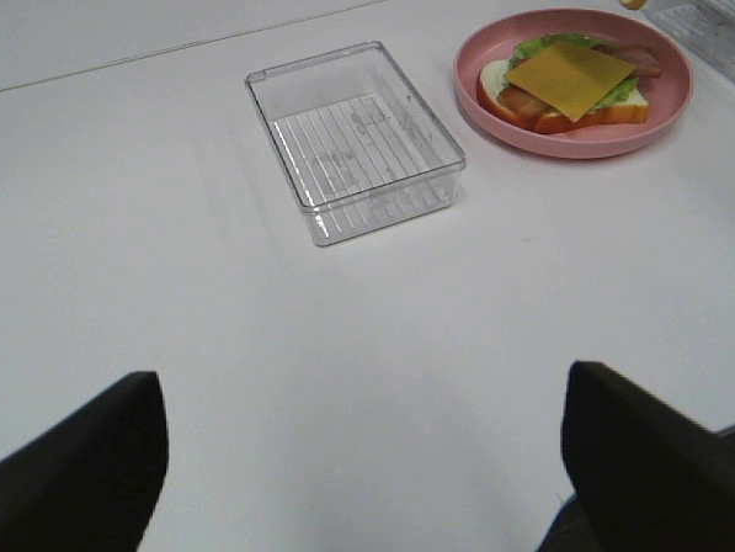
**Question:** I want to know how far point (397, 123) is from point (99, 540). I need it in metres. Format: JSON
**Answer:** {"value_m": 0.510}

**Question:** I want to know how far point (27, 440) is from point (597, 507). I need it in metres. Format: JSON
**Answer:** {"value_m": 0.382}

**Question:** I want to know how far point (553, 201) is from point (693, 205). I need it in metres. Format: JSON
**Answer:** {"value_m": 0.106}

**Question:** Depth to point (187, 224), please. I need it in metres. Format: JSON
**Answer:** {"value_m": 0.499}

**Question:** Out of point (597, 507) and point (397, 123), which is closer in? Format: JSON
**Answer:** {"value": "point (597, 507)"}

